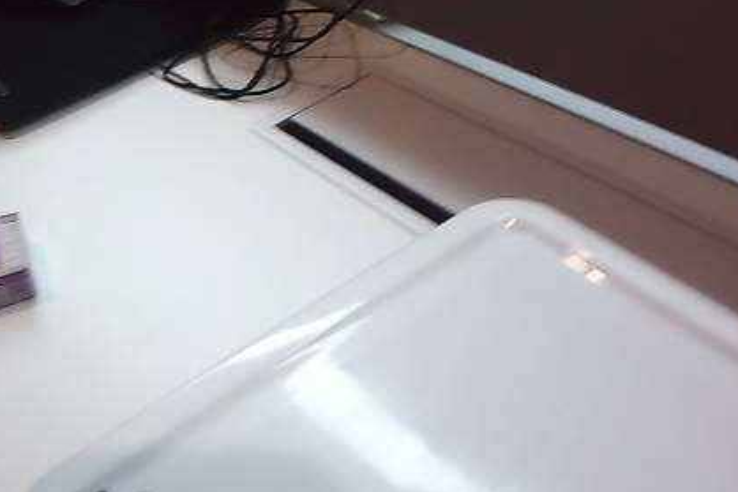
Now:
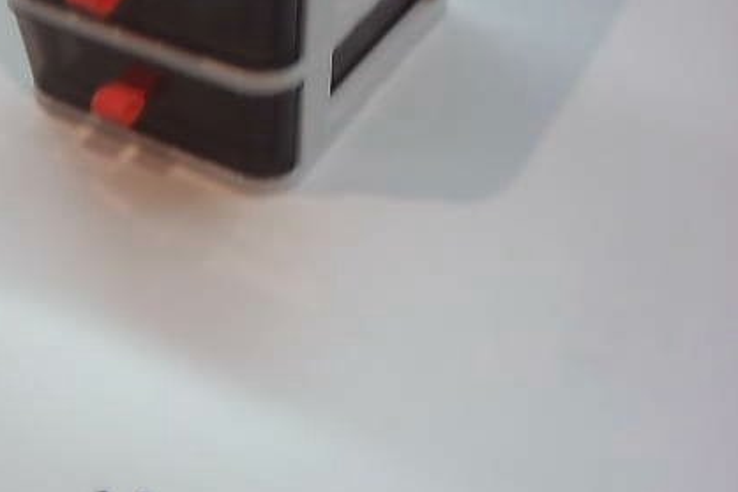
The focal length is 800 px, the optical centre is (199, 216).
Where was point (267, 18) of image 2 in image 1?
out of view
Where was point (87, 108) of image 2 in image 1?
out of view
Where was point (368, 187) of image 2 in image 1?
out of view
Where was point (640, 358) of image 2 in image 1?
out of view
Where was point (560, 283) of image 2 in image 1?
out of view
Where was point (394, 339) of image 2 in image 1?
out of view
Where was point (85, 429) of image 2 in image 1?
out of view
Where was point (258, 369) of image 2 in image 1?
out of view
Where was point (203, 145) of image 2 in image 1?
out of view
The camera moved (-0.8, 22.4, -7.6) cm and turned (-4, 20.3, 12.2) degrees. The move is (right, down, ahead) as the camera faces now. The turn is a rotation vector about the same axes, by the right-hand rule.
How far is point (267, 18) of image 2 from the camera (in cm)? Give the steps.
In image 1: out of view, so can't triangulate
Depth by eye ≈ 26.0 cm
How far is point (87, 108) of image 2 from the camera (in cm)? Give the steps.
In image 1: out of view, so can't triangulate
Depth by eye ≈ 34.5 cm
